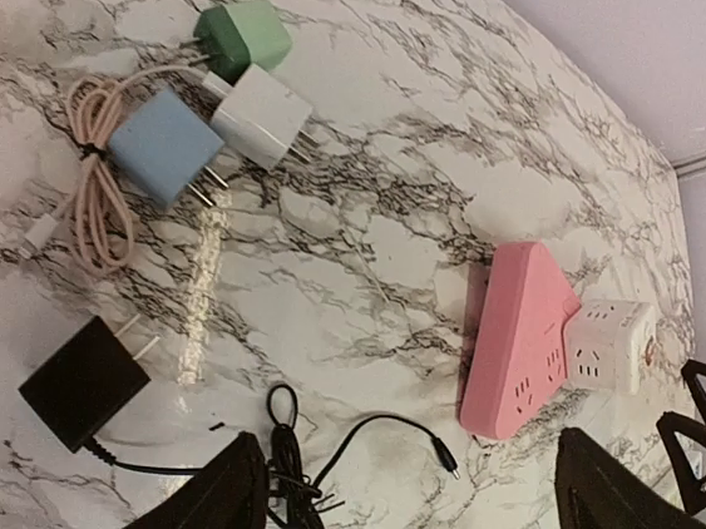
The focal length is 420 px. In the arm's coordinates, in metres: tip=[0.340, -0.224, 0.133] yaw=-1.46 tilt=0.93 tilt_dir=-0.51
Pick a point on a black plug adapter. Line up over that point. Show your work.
Black plug adapter: pixel (90, 377)
Where the gripper would land: (254, 402)
Gap right in the image ≈ -0.079 m
Gap up in the image ≈ 0.010 m
Image right, in the arm's axes = (cos(yaw), sin(yaw)) = (cos(-1.46), sin(-1.46)) = (0.111, -0.994)
Image up, in the arm's axes = (-sin(yaw), cos(yaw)) = (0.994, 0.111)
Move = gap right × image right + gap up × image up = -0.079 × (0.111, -0.994) + 0.010 × (0.994, 0.111) = (0.001, 0.080) m
Target = tip + move = (0.340, -0.224) + (0.001, 0.080) = (0.341, -0.144) m
Distance to move = √(0.001² + 0.080²) = 0.080 m
Lined up to begin with (within 0.02 m)? 0.080 ≥ 0.02, so no
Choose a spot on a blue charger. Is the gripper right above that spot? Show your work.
Blue charger: pixel (163, 146)
Where the gripper would land: (254, 402)
Gap right in the image ≈ -0.060 m
Gap up in the image ≈ 0.112 m
Image right, in the arm's axes = (cos(yaw), sin(yaw)) = (cos(-1.46), sin(-1.46)) = (0.111, -0.994)
Image up, in the arm's axes = (-sin(yaw), cos(yaw)) = (0.994, 0.111)
Move = gap right × image right + gap up × image up = -0.060 × (0.111, -0.994) + 0.112 × (0.994, 0.111) = (0.105, 0.072) m
Target = tip + move = (0.340, -0.224) + (0.105, 0.072) = (0.445, -0.152) m
Distance to move = √(0.105² + 0.072²) = 0.127 m
Lined up (within 0.02 m)? 0.127 ≥ 0.02, so no
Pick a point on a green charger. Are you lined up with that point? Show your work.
Green charger: pixel (241, 34)
Where the gripper would land: (254, 402)
Gap right in the image ≈ -0.036 m
Gap up in the image ≈ 0.186 m
Image right, in the arm's axes = (cos(yaw), sin(yaw)) = (cos(-1.46), sin(-1.46)) = (0.111, -0.994)
Image up, in the arm's axes = (-sin(yaw), cos(yaw)) = (0.994, 0.111)
Move = gap right × image right + gap up × image up = -0.036 × (0.111, -0.994) + 0.186 × (0.994, 0.111) = (0.181, 0.056) m
Target = tip + move = (0.340, -0.224) + (0.181, 0.056) = (0.521, -0.168) m
Distance to move = √(0.181² + 0.056²) = 0.189 m
Lined up (within 0.02 m)? 0.189 ≥ 0.02, so no
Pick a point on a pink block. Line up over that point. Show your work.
Pink block: pixel (517, 372)
Where the gripper would land: (254, 402)
Gap right in the image ≈ 0.155 m
Gap up in the image ≈ 0.011 m
Image right, in the arm's axes = (cos(yaw), sin(yaw)) = (cos(-1.46), sin(-1.46)) = (0.111, -0.994)
Image up, in the arm's axes = (-sin(yaw), cos(yaw)) = (0.994, 0.111)
Move = gap right × image right + gap up × image up = 0.155 × (0.111, -0.994) + 0.011 × (0.994, 0.111) = (0.028, -0.153) m
Target = tip + move = (0.340, -0.224) + (0.028, -0.153) = (0.368, -0.377) m
Distance to move = √(0.028² + (-0.153)²) = 0.156 m
Lined up to begin with (within 0.02 m)? 0.156 ≥ 0.02, so no
